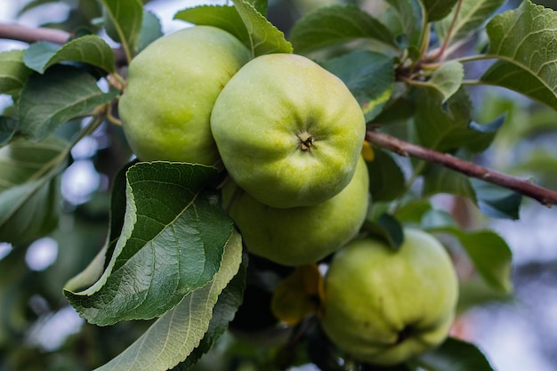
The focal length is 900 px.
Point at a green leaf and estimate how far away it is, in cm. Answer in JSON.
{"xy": [159, 245], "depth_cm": 40.4}
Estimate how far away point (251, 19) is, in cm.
43.1
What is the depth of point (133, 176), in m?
0.40
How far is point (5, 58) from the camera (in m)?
0.49
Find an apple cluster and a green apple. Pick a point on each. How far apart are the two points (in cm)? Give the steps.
Apple cluster: at (290, 181), depth ≈ 40.4 cm
Green apple: at (287, 131), depth ≈ 40.6 cm
Gap in the image plane ≈ 2.3 cm
Depth gap = 40.6 - 40.4 = 0.2 cm
Straight-line distance = √(gap in the image plane² + depth gap²) = √(2.3² + 0.2²) = 2.3 cm
